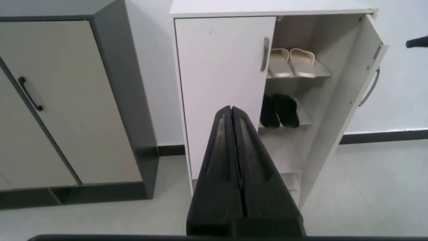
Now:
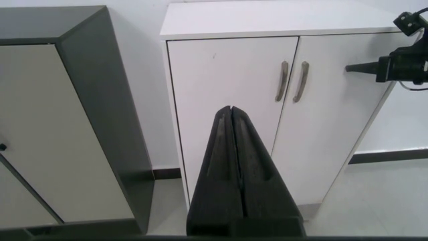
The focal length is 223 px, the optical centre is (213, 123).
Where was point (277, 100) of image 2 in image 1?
[261, 70]
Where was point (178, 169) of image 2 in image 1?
[183, 146]
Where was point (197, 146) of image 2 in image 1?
[197, 111]
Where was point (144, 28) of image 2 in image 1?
[154, 15]
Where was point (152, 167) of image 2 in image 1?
[157, 144]
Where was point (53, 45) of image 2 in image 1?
[88, 22]
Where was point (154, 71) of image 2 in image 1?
[161, 54]
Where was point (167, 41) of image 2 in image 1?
[174, 18]
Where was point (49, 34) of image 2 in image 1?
[85, 13]
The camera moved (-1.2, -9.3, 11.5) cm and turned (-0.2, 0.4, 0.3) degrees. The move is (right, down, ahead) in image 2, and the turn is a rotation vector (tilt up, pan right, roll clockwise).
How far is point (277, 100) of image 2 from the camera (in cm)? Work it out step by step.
Match in image 1: (261, 70)
Lens distortion: small
Without the rotation = (261, 70) rotated by (0.2, -0.4, -0.3) degrees = (259, 69)
Disparity in y = 69 - 100 = -31 px
Pixels from centre = 69 - 123 = -54 px
Depth = (focal length * move down - pixels from centre * move ahead) / disparity = (223 * (-9.3) - (-54) * 11.5) / (-31) = (-2073.9 - (-621)) / (-31) = -1452.9 / (-31) = 46.9 cm
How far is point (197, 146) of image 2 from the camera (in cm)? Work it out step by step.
Match in image 1: (197, 111)
Lens distortion: small
Without the rotation = (197, 111) rotated by (0.2, -0.4, -0.3) degrees = (195, 110)
Disparity in y = 110 - 146 = -36 px
Pixels from centre = 110 - 123 = -13 px
Depth = (focal length * move down - pixels from centre * move ahead) / disparity = (223 * (-9.3) - (-13) * 11.5) / (-36) = (-2073.9 - (-149.5)) / (-36) = -1924.4 / (-36) = 53.5 cm
